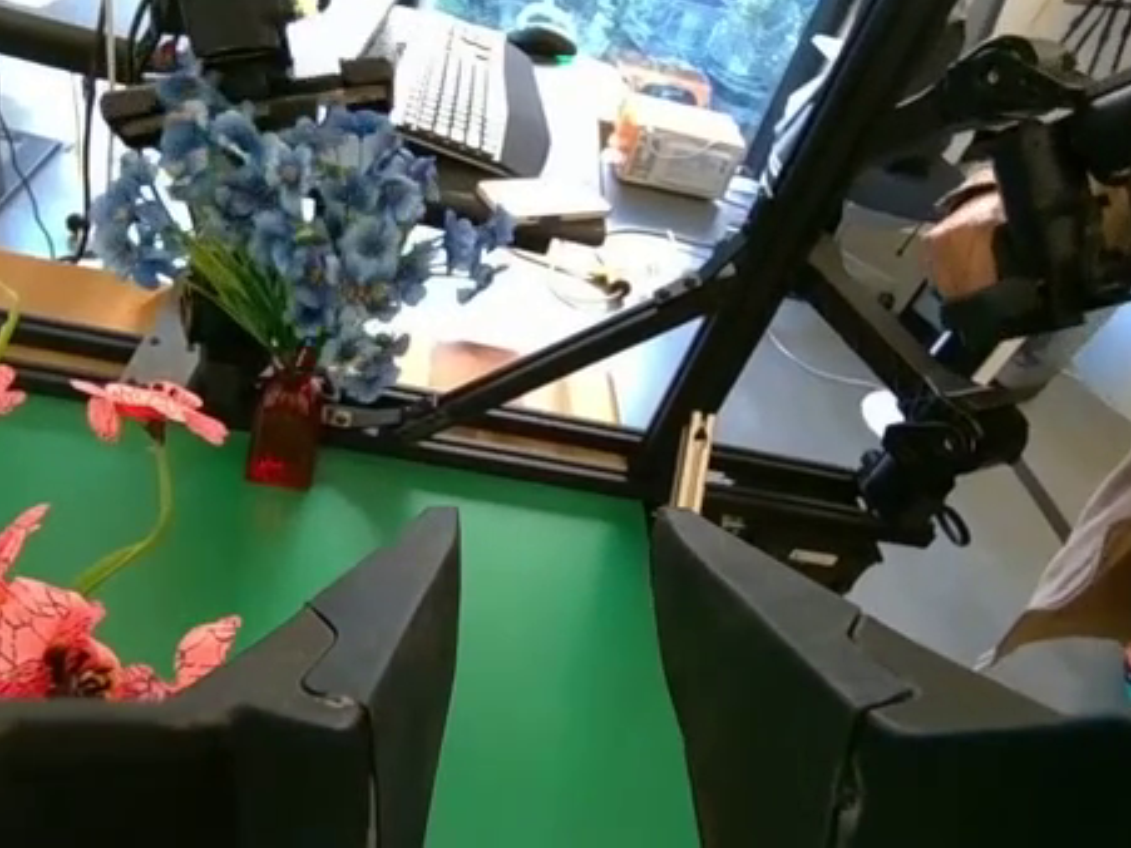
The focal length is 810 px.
Q1. I'm about to grab the small red vase. How wide is it?
Options: 48 millimeters | 28 millimeters
A1. 48 millimeters

Q2. Please tell me the depth of the small red vase as seen from the camera.
Options: 1266 millimeters | 2607 millimeters | 615 millimeters | 5367 millimeters
A2. 615 millimeters

